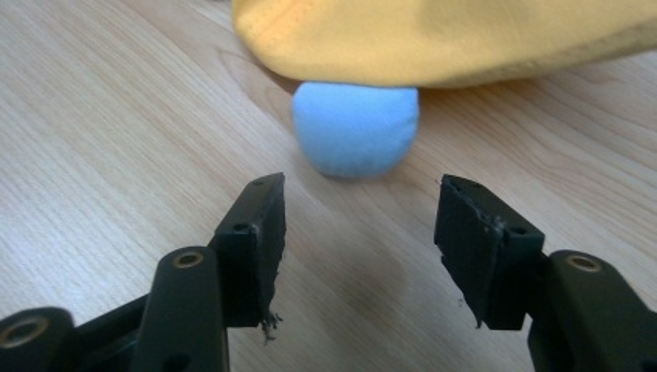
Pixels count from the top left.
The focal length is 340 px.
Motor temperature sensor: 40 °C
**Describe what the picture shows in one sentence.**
Two black gripper fingers are held apart over a light wood-grain surface, with a soft-looking rounded blue object partly covered by yellow fabric in front of them.

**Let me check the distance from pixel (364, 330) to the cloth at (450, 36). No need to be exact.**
I'd say 10cm.

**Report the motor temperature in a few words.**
40 °C

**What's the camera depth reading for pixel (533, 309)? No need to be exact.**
7cm from the camera.

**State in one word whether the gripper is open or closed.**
Open

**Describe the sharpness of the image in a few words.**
Slightly soft and grainy

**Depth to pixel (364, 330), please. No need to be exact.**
About 11cm from the camera.

